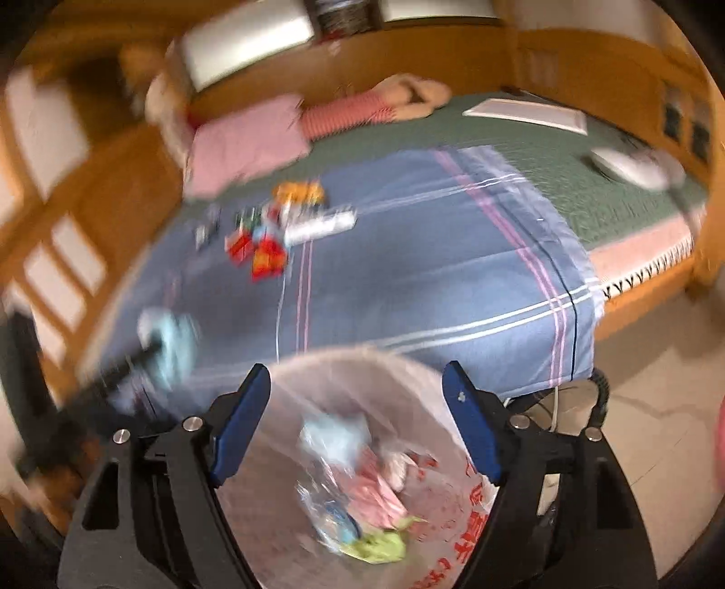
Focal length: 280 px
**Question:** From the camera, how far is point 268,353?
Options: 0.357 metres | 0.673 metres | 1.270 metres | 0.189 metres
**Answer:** 0.357 metres

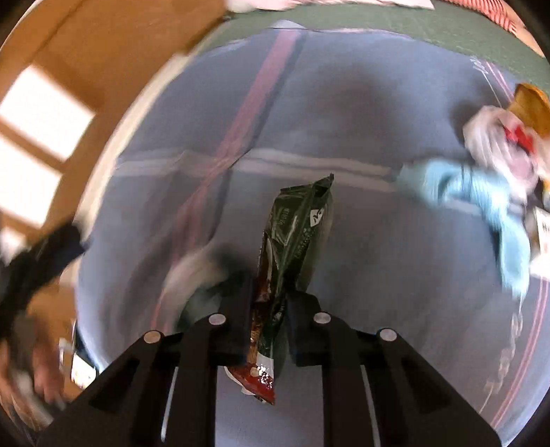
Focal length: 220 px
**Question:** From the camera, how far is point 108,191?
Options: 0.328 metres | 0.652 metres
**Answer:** 0.328 metres

